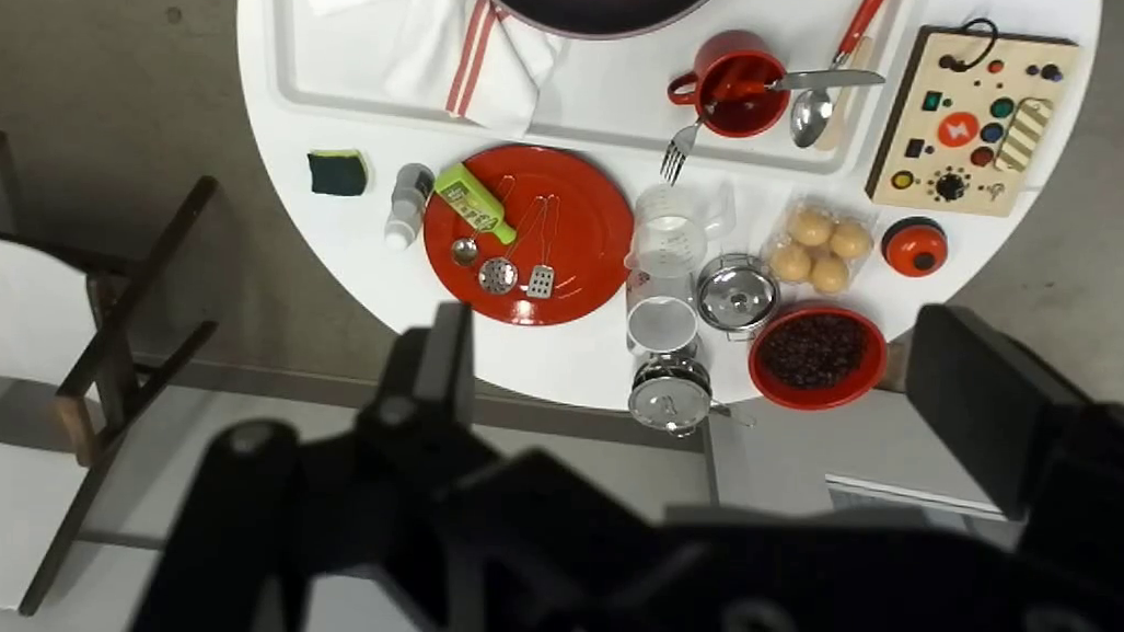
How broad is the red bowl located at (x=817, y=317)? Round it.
About 0.16 metres across.

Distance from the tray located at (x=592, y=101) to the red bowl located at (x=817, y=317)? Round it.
Approximately 0.36 metres.

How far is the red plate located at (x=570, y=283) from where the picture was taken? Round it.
About 0.98 metres.

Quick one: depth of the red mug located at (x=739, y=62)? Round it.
It's about 0.78 metres away.

